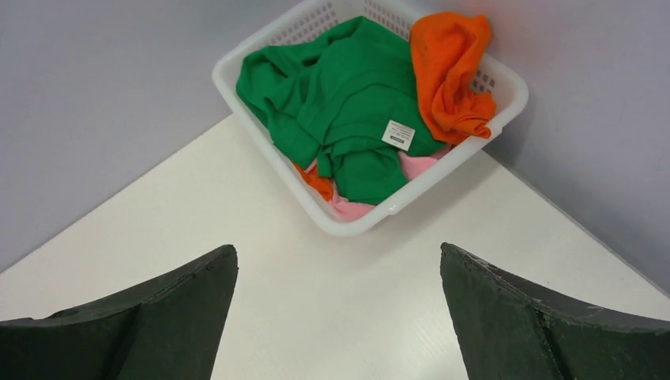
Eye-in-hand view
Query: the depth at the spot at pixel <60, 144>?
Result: 46.3 centimeters
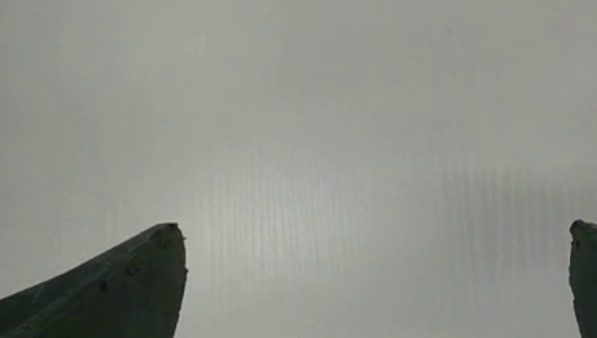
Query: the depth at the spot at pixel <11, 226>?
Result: 42.8 centimeters
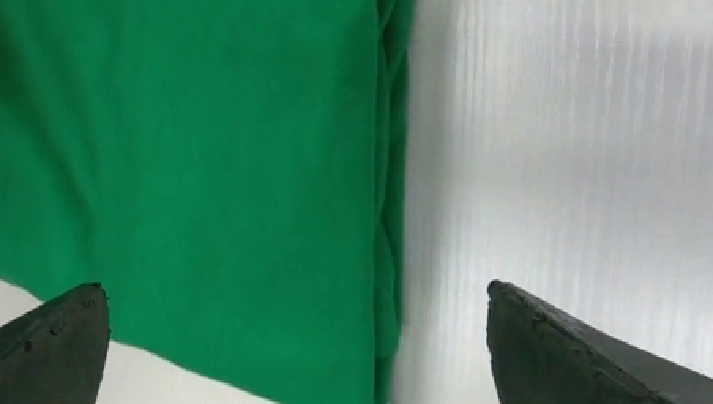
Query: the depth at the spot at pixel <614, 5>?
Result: 19.4 centimeters
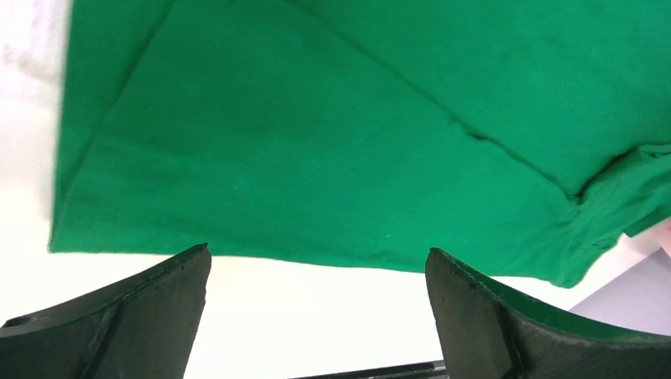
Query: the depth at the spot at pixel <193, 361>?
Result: 31.1 centimeters
